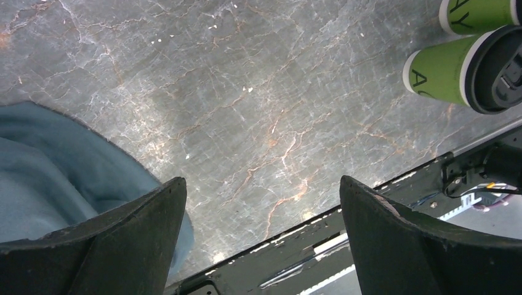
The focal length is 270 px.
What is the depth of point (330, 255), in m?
0.424
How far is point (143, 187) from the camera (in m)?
0.305
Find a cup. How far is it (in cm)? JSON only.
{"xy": [463, 72], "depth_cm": 28.0}
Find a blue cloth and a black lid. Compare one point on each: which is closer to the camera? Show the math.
Blue cloth: at (44, 204), depth ≈ 20.1 cm
Black lid: at (493, 77), depth ≈ 25.9 cm
Depths: 20.1 < 25.9
Closer: blue cloth
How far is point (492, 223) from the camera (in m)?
0.523
